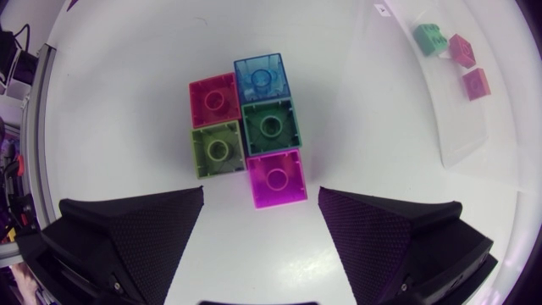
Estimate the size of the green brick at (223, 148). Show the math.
True size ≈ 3.1 cm
Edges: (193, 154), (242, 145)
Size in pixels = sqrt((242 - 193)^2 + (154 - 145)^2) = 50 px
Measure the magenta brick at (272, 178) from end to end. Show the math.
True size ≈ 3.1 cm
Edges: (251, 183), (302, 173)
Size in pixels = sqrt((302 - 251)^2 + (183 - 173)^2) = 52 px
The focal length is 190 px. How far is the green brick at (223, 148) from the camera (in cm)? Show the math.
Distance from the camera = focal length * true size / size in pixels = 190 * 3.1 / 50 = 11.8 cm
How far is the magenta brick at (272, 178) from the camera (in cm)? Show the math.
Distance from the camera = focal length * true size / size in pixels = 190 * 3.1 / 52 = 11.3 cm
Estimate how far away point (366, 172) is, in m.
0.130
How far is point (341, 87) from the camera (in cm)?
13.7
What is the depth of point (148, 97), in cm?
14.3
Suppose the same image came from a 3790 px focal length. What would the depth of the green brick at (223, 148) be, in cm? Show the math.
Distance from the camera = focal length * true size / size in pixels = 3790 * 3.1 / 50 = 235.0 cm
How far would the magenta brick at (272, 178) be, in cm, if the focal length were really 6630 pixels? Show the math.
Distance from the camera = focal length * true size / size in pixels = 6630 * 3.1 / 52 = 395.2 cm
